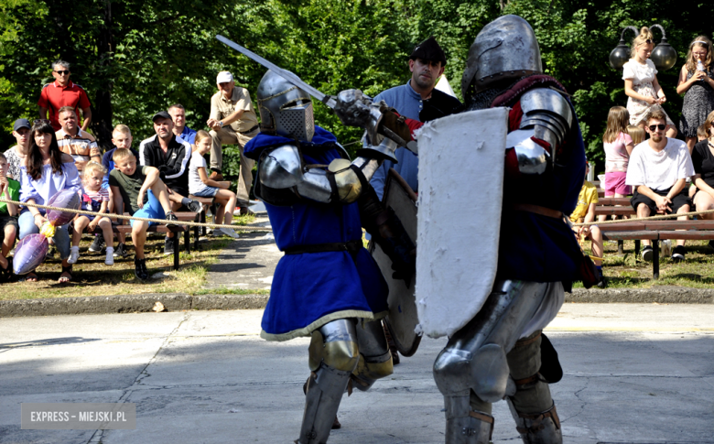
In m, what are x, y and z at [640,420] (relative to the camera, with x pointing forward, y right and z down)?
(3.58, 1.36, 0.95)

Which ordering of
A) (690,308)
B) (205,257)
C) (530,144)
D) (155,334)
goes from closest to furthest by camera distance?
(530,144), (155,334), (690,308), (205,257)

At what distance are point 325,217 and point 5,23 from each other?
12.5m

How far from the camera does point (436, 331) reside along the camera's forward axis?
263 cm

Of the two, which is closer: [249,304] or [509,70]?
[509,70]

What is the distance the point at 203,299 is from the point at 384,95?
9.79ft

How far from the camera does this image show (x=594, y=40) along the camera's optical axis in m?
21.6

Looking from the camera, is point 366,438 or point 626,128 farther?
point 626,128

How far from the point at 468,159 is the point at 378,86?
2094cm

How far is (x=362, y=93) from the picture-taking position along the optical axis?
3240mm

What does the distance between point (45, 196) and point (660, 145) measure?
6.83 m

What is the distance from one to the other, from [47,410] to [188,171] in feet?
19.1

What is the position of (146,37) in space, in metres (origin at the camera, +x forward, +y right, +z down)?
(13.33, -3.77, -3.30)

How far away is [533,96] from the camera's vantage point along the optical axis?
2668 millimetres

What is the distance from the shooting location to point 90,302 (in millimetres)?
6867

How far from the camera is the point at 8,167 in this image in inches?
324

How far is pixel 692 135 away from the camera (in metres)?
10.0

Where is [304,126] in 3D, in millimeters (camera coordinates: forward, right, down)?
(3268, -230, -417)

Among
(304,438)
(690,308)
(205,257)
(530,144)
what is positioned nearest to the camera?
(530,144)

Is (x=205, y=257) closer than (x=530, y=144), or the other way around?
(x=530, y=144)

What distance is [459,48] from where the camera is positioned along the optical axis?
74.9ft

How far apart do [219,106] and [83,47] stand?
3670mm

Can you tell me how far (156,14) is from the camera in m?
13.5
